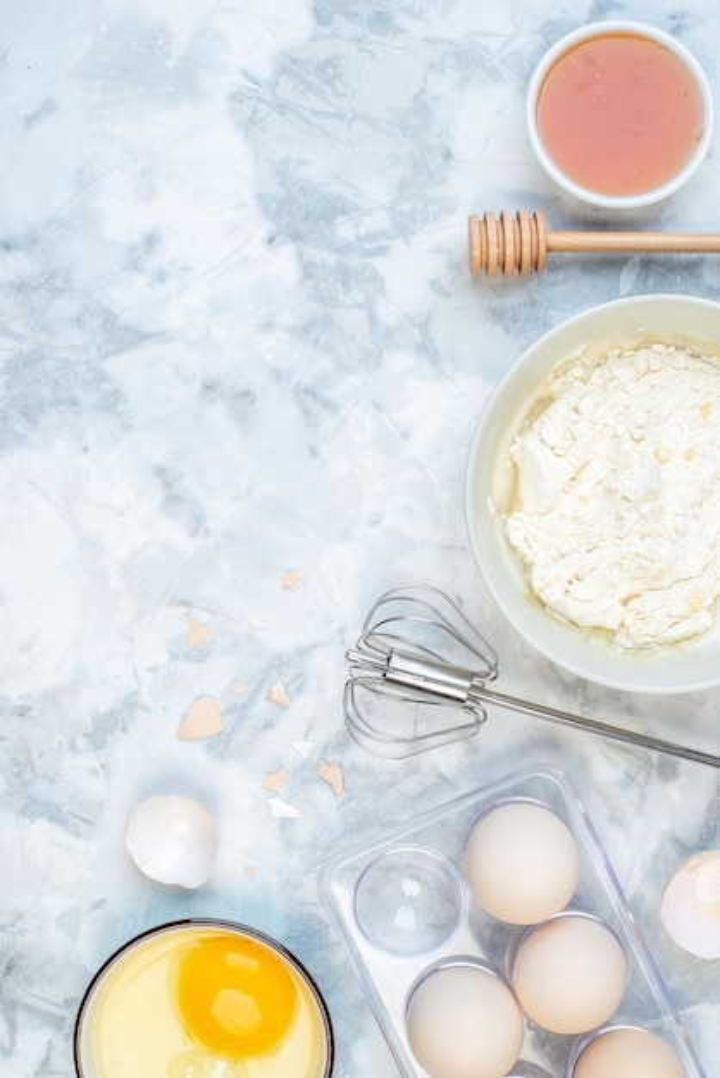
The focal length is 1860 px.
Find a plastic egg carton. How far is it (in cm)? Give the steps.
Pixel: (445, 918)
Opposite edges: (324, 870), (658, 973)
Size in pixels = sqrt((658 - 324)^2 + (973 - 870)^2) = 350 px
Real size: about 14.3 cm
Distance from the camera = focal length * real size / size in pixels = 1860 * 14.3 / 350 = 76.0 cm
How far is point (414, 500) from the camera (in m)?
0.771
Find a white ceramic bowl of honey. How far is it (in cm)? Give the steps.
Pixel: (619, 114)
Opposite edges: (562, 38), (676, 190)
Size in pixels = sqrt((676 - 562)^2 + (190 - 38)^2) = 190 px
Real size: about 7.7 cm
Distance from the camera = focal length * real size / size in pixels = 1860 * 7.7 / 190 = 75.4 cm
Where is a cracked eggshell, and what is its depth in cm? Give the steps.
Pixel: (173, 841)
Opposite edges: (138, 805), (207, 879)
Size in pixels = sqrt((207 - 138)^2 + (879 - 805)^2) = 101 px
Real size: about 4.1 cm
Distance from the camera = focal length * real size / size in pixels = 1860 * 4.1 / 101 = 75.5 cm
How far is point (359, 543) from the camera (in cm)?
77.2
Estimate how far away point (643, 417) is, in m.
0.722
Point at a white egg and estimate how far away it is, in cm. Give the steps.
Pixel: (522, 861)
Opposite edges: (507, 801), (538, 920)
Size in pixels = sqrt((538 - 507)^2 + (920 - 801)^2) = 123 px
Real size: about 4.8 cm
Distance from the camera = focal length * real size / size in pixels = 1860 * 4.8 / 123 = 72.6 cm
